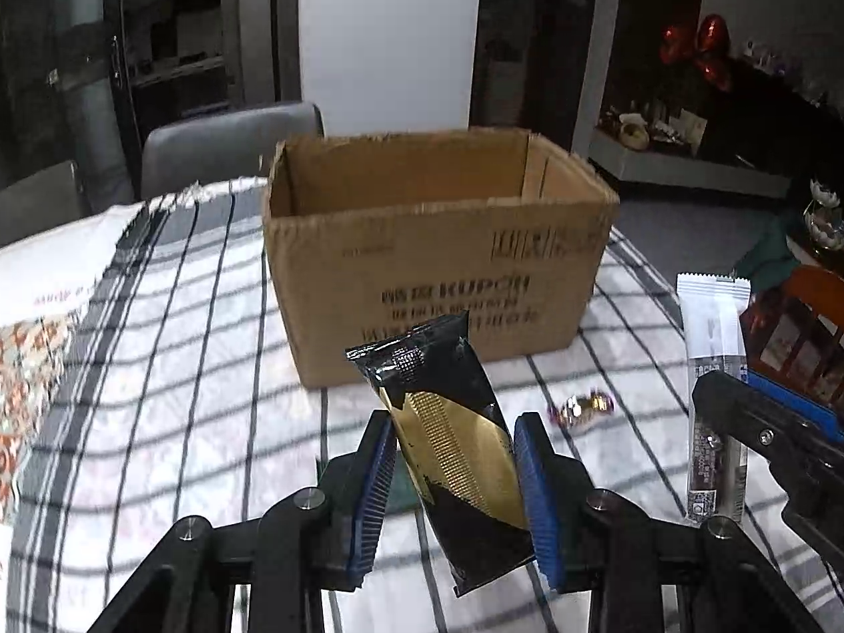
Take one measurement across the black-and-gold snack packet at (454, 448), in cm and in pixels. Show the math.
Real span ≈ 3.1 cm
Edges: (409, 470), (505, 425)
Span in the image = √((505 - 409)² + (470 - 425)²) = 106 px
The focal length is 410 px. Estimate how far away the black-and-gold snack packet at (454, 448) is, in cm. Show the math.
Distance = focal length · real span / span in the image = 410 · 3.1 / 106 = 12.0 cm
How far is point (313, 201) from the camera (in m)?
0.343
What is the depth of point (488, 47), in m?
2.982
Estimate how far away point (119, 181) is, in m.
1.190
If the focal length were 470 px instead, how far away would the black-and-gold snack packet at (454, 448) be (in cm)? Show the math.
Distance = focal length · real span / span in the image = 470 · 3.1 / 106 = 13.7 cm
